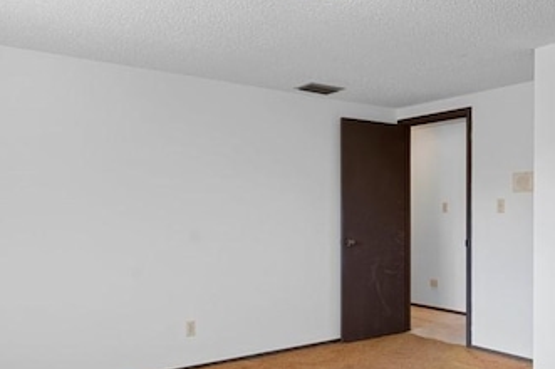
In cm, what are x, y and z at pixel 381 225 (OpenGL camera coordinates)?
(101, -40, -549)

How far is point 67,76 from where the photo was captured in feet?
13.3

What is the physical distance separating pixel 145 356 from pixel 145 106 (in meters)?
1.81

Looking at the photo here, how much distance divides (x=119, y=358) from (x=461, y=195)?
14.3ft

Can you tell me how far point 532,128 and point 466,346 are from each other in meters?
1.95

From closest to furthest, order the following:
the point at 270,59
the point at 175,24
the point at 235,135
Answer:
the point at 175,24 → the point at 270,59 → the point at 235,135

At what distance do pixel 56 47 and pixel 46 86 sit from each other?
0.89ft

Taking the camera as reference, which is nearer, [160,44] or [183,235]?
[160,44]

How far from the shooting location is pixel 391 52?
378 centimetres

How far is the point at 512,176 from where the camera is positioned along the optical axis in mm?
4625

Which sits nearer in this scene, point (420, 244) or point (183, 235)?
point (183, 235)

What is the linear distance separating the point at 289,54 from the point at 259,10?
82cm

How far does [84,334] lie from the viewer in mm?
3996

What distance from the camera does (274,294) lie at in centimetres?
487

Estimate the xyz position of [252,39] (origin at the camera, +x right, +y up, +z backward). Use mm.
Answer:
(-139, 868, -3597)

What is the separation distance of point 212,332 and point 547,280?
2.52 m

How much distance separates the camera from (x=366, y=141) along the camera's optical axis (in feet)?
17.8

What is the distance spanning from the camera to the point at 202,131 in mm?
4594

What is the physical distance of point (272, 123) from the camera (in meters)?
4.98

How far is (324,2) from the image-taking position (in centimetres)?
294

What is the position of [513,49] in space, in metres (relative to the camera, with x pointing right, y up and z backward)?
(1.52, 0.86, -3.64)

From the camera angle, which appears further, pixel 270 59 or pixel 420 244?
pixel 420 244

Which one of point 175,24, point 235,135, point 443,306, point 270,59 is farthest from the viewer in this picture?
point 443,306
